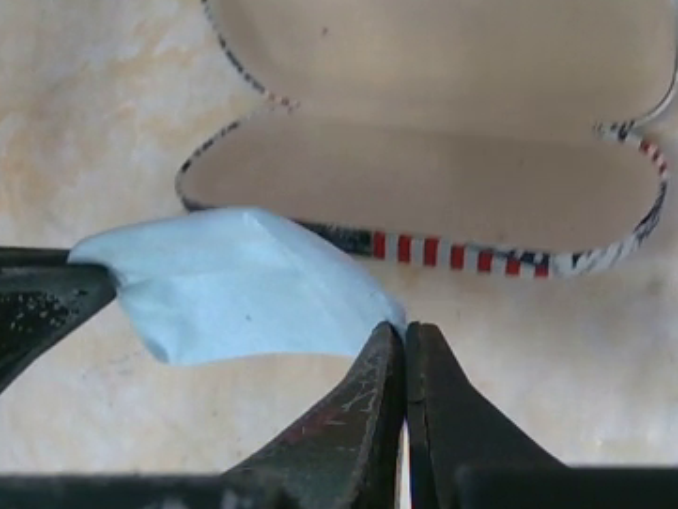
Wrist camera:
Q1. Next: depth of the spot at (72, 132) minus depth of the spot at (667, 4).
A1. 18.4 cm behind.

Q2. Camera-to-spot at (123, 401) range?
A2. 34.4 cm or so.

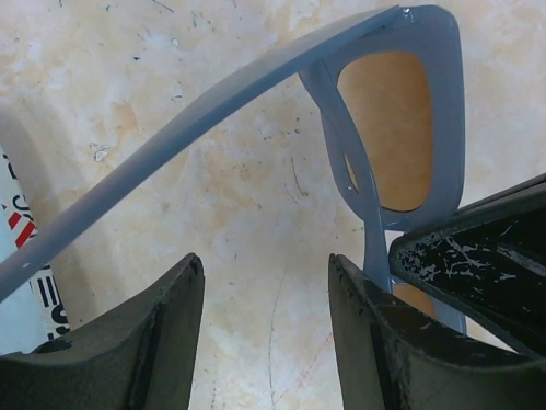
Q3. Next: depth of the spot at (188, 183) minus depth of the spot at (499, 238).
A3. 14.8 cm behind.

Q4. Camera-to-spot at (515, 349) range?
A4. 11.3 cm or so.

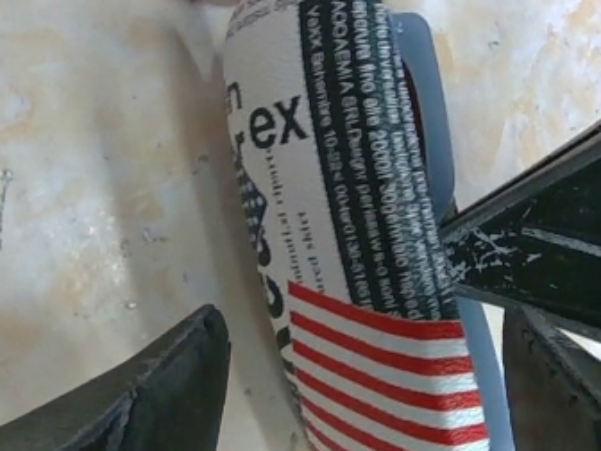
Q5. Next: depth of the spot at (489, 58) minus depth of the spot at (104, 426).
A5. 19.6 cm behind.

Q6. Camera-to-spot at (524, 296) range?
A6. 18.7 cm or so.

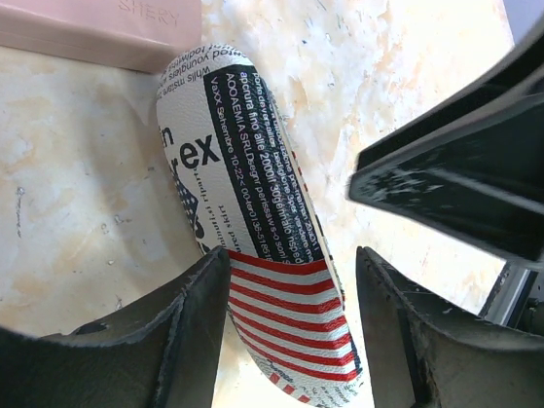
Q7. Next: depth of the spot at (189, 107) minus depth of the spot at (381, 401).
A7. 4.4 cm behind.

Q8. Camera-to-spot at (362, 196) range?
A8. 16.1 cm or so.

